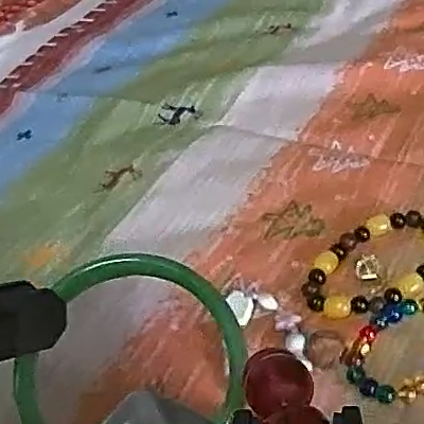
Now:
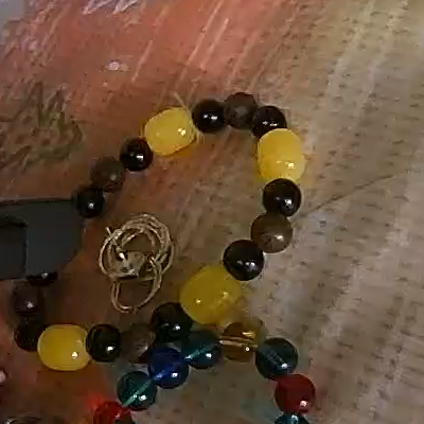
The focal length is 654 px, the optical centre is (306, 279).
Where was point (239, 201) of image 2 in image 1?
[419, 251]
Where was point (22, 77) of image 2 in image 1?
[282, 196]
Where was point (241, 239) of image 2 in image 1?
[423, 264]
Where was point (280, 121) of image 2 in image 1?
out of view
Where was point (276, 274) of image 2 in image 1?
out of view
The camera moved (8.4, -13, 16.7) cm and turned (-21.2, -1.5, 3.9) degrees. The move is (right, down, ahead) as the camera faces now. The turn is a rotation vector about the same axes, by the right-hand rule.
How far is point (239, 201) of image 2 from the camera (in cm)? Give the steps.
Match in image 1: (419, 251)
Lens distortion: small
With the camera's turn undone = (419, 251) rotated by (21.2, 1.5, -3.9) degrees = (437, -18)
Parallax in y = -18 - 201 = -219 px
Pixels from centre = -18 - 279 = -297 px
Depth = (focal length × move down - pixels from centre × move ahead) / parallax = (654 × (-13) - (-297) × 16.7) / (-219) = (-8502 - (-4959.9)) / (-219) = -3542.1 / (-219) = 16.2 cm
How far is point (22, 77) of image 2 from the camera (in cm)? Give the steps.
Match in image 1: (282, 196)
Lens distortion: too large to triangulate
Depth by eye ≈ 20.3 cm
